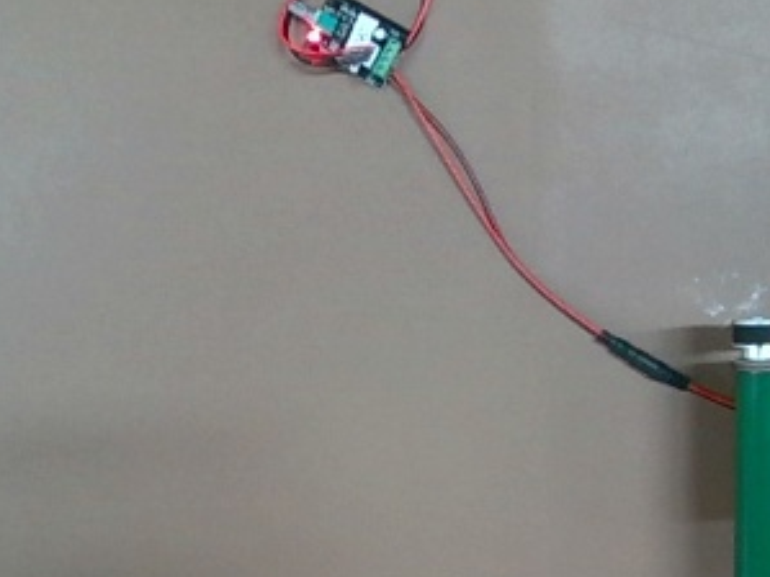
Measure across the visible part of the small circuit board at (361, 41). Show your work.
Real span: about 4.9 cm
Edges: (316, 15), (395, 60)
Span in pixels = sqrt((395 - 316)^2 + (60 - 15)^2) = 91 px
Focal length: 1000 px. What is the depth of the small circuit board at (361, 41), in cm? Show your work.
Depth = focal length * real span / span in pixels = 1000 * 4.9 / 91 = 53.8 cm
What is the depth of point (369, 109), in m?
0.563
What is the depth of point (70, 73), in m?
0.561
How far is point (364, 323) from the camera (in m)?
0.584
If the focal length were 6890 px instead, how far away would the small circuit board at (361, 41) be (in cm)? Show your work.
Depth = focal length * real span / span in pixels = 6890 * 4.9 / 91 = 371.0 cm
